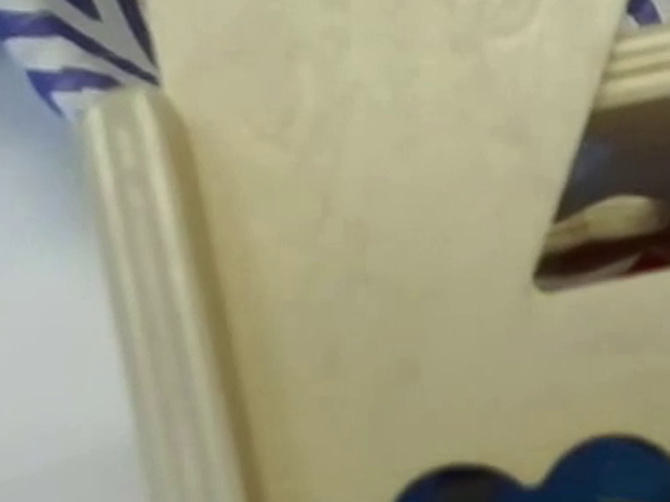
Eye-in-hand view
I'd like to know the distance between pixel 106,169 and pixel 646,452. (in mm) 70
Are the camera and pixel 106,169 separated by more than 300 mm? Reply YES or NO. NO.
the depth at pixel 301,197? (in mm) 154
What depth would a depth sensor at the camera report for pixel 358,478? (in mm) 148
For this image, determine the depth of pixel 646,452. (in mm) 148
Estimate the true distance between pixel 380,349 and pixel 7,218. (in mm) 163
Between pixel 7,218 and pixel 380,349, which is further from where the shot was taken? pixel 7,218
